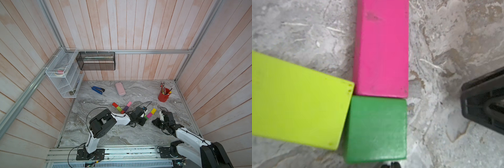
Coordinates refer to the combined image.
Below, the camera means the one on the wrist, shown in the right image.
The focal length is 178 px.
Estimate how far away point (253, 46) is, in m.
0.084
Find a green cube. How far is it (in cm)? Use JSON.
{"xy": [376, 129], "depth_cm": 8.5}
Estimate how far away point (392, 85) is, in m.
0.092
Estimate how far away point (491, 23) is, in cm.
15.5
